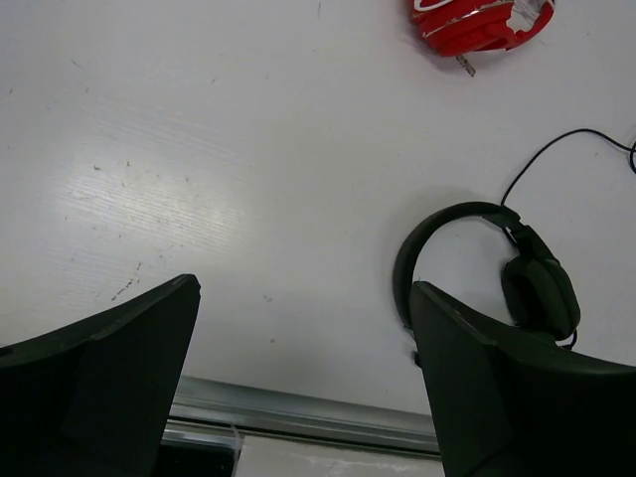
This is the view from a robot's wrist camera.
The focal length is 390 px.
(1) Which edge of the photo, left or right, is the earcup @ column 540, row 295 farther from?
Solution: Left
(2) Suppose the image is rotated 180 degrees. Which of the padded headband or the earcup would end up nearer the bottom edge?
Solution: The padded headband
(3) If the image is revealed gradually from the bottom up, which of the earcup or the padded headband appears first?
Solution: The earcup
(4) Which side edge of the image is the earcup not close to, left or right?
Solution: Left
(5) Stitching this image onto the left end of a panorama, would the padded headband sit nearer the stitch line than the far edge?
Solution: Yes
